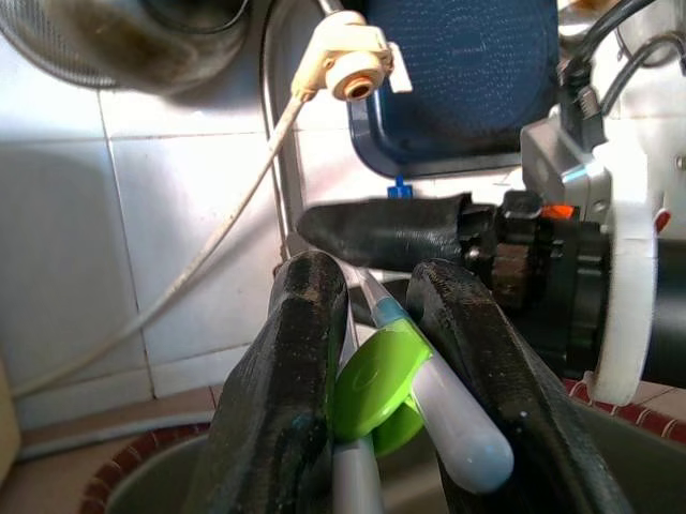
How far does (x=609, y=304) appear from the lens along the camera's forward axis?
0.11 metres

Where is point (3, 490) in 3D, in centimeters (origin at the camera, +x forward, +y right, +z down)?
(33.2, -26.3, 18.3)

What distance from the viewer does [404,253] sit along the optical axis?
0.14 m

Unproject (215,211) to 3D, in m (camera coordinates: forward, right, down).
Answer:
(0.480, -0.144, -0.047)

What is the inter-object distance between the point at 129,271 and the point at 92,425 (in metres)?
0.15

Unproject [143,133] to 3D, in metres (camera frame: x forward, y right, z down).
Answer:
(0.450, -0.212, -0.126)

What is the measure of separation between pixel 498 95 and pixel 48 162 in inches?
19.75

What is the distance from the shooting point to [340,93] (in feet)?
1.02

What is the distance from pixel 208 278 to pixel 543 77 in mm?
476

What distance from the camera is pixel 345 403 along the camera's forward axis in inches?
2.72

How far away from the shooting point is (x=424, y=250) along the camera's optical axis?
133mm

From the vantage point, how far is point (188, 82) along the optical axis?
40.5 cm

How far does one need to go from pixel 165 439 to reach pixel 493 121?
50.2cm

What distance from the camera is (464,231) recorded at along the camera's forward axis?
13.1cm

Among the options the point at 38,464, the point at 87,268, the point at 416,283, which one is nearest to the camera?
the point at 416,283

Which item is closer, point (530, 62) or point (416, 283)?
point (416, 283)

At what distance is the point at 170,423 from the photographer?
0.40 m

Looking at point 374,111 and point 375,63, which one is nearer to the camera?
point 375,63

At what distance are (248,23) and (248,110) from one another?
3.98 inches

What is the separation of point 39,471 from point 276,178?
341 mm

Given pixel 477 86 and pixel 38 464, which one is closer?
pixel 38 464

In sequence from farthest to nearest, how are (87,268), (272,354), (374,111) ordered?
(374,111) > (87,268) > (272,354)

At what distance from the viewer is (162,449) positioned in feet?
1.26
